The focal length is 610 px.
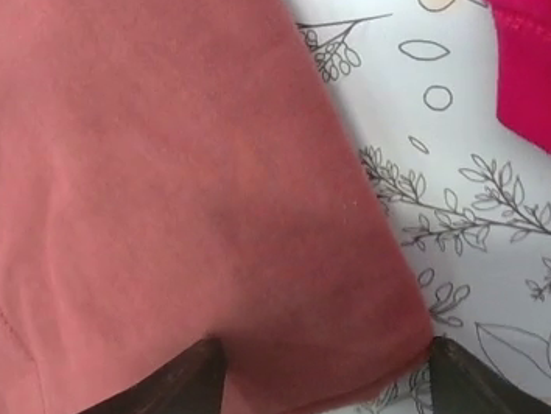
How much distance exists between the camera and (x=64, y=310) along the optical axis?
0.164 m

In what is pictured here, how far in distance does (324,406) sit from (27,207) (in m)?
0.093

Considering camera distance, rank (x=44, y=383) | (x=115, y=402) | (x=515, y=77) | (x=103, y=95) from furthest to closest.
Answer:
1. (x=44, y=383)
2. (x=103, y=95)
3. (x=515, y=77)
4. (x=115, y=402)

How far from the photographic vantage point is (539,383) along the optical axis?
0.139 metres

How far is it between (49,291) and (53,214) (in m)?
0.022

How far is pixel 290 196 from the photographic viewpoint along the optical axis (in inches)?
5.51

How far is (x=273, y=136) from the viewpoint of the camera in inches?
5.52

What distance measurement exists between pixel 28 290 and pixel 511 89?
133 millimetres

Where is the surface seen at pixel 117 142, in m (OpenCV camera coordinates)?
(-0.037, -0.015, 0.151)

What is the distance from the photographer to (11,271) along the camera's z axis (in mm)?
173

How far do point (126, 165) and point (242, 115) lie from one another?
0.031 m

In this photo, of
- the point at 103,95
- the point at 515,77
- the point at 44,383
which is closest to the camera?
the point at 515,77

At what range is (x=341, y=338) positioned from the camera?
0.140m

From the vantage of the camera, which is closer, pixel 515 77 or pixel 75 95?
pixel 515 77

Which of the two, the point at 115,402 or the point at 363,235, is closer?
the point at 115,402

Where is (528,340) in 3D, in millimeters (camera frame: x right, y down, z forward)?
(61, 32, 139)

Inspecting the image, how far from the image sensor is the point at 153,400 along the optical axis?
99mm

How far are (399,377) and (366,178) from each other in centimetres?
4.8

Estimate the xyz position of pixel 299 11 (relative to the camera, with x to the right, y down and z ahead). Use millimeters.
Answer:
(6, -47, 154)

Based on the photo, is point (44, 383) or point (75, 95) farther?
point (44, 383)

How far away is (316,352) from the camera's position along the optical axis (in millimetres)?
142

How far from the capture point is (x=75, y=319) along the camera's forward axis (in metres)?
0.163

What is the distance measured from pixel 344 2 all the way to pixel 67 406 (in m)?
0.129
